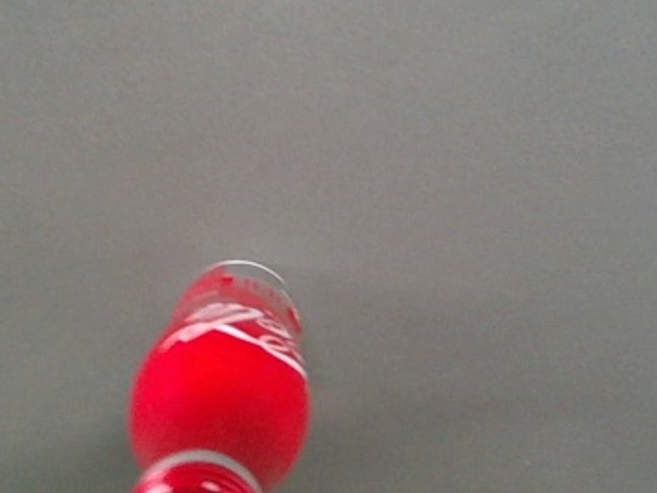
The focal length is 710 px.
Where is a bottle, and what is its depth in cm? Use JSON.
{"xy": [220, 390], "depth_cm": 16.5}
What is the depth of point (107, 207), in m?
0.30
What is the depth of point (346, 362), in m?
0.32
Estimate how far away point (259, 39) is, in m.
0.29
